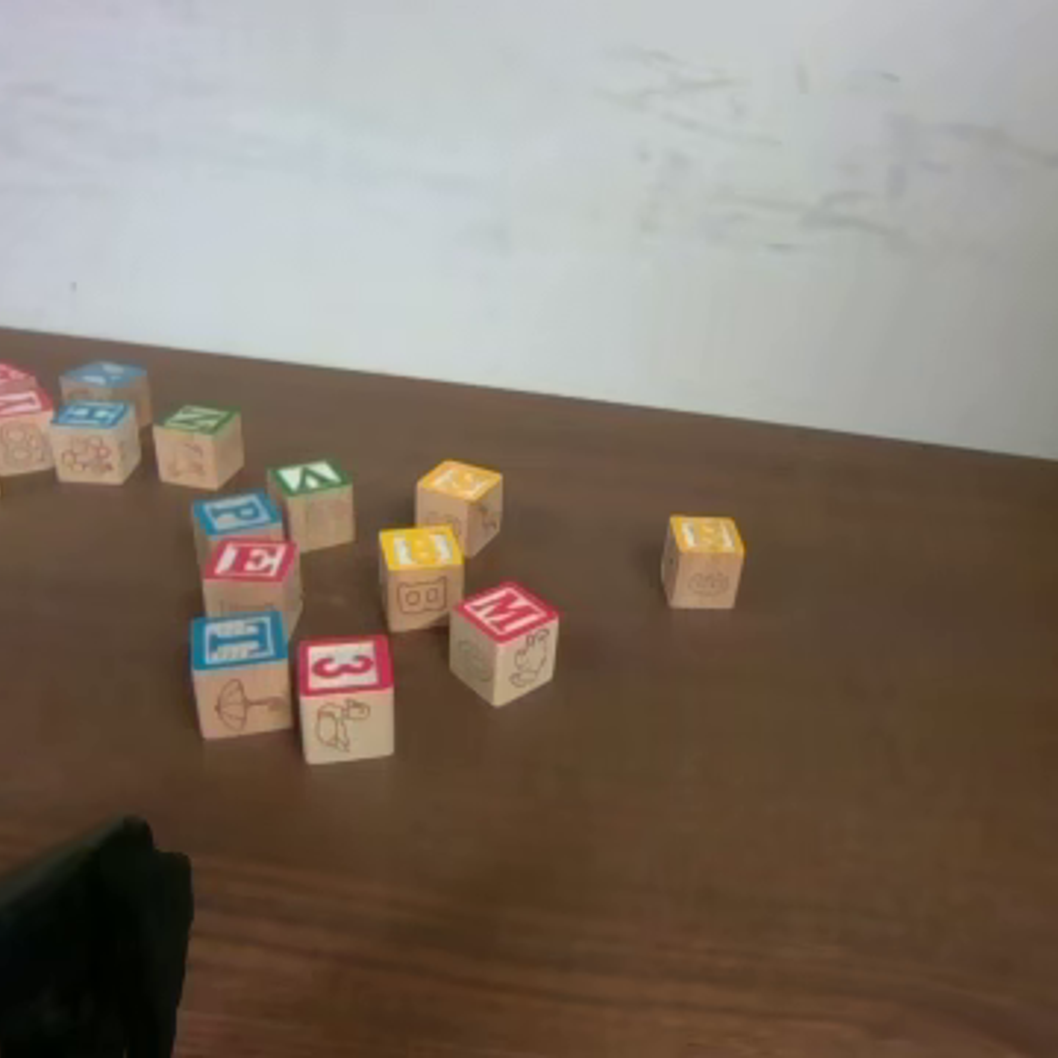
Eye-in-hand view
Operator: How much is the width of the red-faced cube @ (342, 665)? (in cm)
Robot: 2.9 centimeters.
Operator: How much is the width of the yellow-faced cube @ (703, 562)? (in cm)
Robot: 3.5 centimeters.
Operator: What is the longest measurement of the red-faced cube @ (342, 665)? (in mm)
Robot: 41 millimeters.
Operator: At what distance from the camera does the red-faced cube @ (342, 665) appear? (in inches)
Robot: 12.8 inches.
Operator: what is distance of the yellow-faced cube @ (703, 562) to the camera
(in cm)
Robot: 42.2 centimeters.
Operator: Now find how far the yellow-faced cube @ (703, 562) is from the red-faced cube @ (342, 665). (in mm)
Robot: 166 millimeters.
